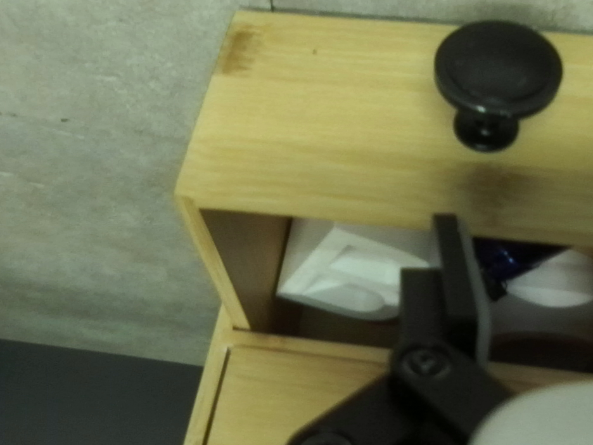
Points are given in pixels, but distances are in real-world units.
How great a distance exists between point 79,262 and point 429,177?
0.302 meters

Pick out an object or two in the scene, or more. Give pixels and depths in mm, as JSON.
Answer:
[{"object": "drawer", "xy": [330, 128], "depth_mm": 183}]

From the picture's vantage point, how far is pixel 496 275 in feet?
0.854

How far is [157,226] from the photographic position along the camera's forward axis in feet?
1.191

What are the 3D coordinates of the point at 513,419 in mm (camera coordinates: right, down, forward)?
(25, 23, 76)

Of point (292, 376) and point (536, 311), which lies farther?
point (536, 311)

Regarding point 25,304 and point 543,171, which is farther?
point 25,304

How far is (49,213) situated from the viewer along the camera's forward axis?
373 millimetres

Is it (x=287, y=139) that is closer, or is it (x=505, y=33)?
(x=505, y=33)

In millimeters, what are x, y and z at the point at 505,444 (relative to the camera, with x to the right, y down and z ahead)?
(23, 25, 74)

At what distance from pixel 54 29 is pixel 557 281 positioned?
0.698 ft

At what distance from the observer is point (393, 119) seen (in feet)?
0.600

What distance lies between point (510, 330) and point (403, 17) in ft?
0.429

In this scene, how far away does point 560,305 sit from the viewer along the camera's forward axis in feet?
0.875

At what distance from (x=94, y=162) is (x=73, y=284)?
16.0 centimetres

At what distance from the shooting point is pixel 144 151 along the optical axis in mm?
304

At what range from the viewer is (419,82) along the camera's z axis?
189 millimetres

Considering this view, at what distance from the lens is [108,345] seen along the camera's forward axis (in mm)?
551
